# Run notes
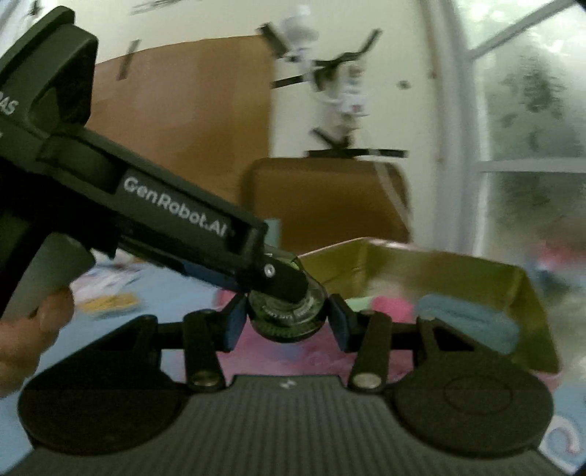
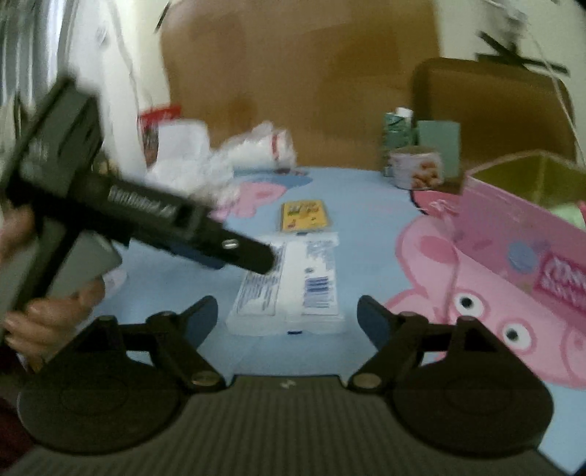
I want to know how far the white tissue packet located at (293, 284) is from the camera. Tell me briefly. Approximately 8.6 in.
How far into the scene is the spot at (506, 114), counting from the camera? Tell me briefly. That's 13.6 in.
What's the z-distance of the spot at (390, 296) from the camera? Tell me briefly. It's roughly 7.3 in from the lens.
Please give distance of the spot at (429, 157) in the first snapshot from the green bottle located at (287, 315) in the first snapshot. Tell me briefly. ~23.9 in
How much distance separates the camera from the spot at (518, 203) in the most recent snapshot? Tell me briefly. Estimated at 5.9 in.
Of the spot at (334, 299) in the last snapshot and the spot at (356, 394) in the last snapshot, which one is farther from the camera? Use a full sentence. The farther one is the spot at (334, 299) in the last snapshot.
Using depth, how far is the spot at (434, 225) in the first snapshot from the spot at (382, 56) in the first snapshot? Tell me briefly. Close to 17.2 in.
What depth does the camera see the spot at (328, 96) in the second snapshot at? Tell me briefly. Approximately 21.0 in.
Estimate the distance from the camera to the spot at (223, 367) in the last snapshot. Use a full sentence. The camera is 6.1 in from the spot at (223, 367) in the last snapshot.
